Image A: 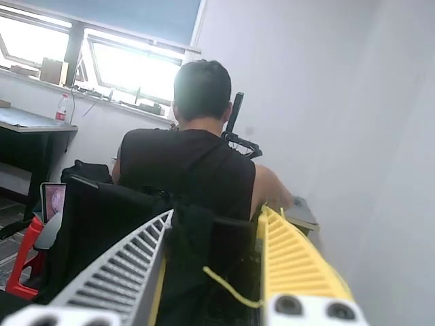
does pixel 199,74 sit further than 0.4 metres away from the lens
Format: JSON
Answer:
{"answer": true}
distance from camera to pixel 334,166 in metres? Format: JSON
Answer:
{"answer_m": 2.03}
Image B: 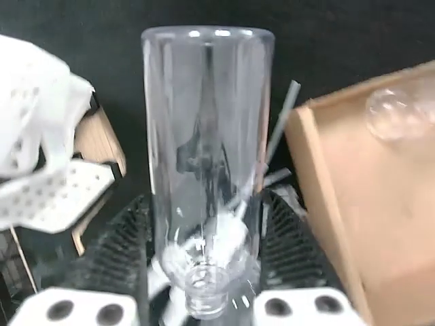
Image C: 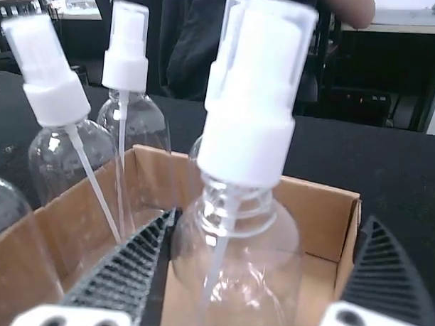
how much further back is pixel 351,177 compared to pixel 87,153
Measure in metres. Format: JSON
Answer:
{"answer_m": 0.12}
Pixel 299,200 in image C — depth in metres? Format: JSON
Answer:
{"answer_m": 0.19}
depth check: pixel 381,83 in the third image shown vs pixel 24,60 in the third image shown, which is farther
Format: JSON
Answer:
{"answer": "pixel 381,83 in the third image shown"}
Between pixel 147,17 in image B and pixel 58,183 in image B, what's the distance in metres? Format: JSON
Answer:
{"answer_m": 0.13}
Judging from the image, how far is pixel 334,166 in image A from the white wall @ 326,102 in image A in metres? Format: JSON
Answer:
{"answer_m": 0.48}
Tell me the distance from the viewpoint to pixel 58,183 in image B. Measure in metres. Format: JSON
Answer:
{"answer_m": 0.22}
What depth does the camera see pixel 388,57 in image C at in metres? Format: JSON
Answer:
{"answer_m": 1.46}
